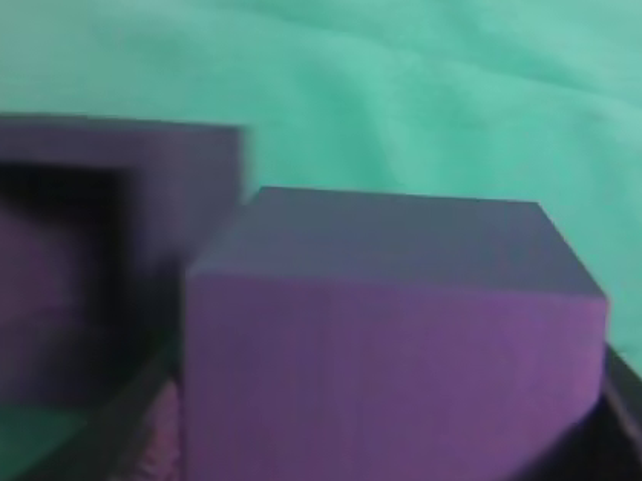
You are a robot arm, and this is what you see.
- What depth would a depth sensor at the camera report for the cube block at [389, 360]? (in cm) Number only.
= 9.9
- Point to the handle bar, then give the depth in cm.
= not found
